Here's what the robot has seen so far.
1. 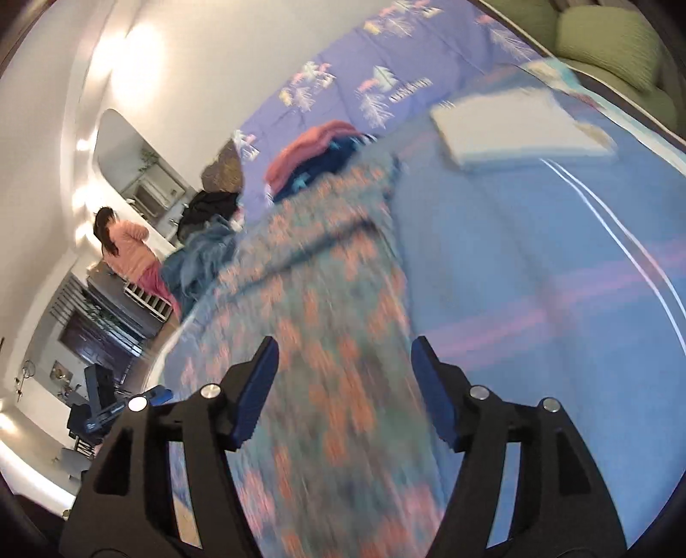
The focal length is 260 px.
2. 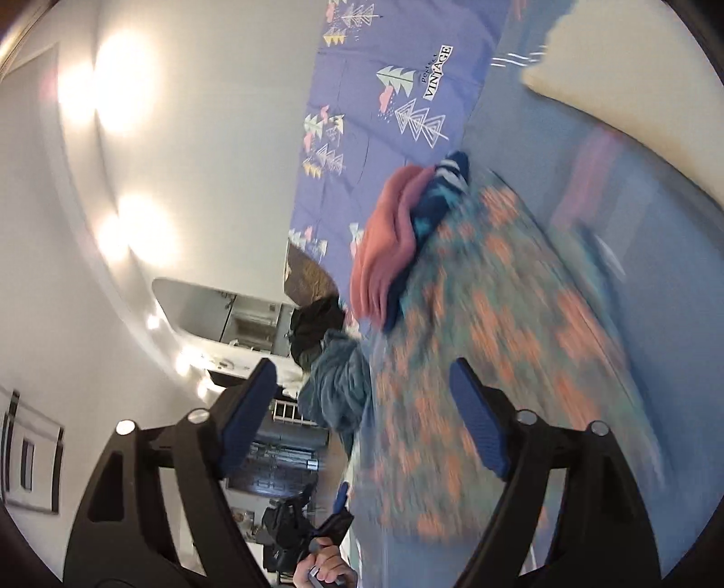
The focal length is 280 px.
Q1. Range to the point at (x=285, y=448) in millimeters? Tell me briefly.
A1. Somewhere near 4406 mm.

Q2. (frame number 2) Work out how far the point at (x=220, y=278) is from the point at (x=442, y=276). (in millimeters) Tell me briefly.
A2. Looks like 1989 mm.

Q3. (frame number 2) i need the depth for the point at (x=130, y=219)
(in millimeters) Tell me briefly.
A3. 1470 mm or so.

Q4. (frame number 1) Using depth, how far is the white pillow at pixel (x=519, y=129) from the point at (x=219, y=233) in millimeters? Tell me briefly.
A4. The distance is about 1242 mm.

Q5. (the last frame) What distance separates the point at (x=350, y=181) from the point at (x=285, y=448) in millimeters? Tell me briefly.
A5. About 5023 mm apart.

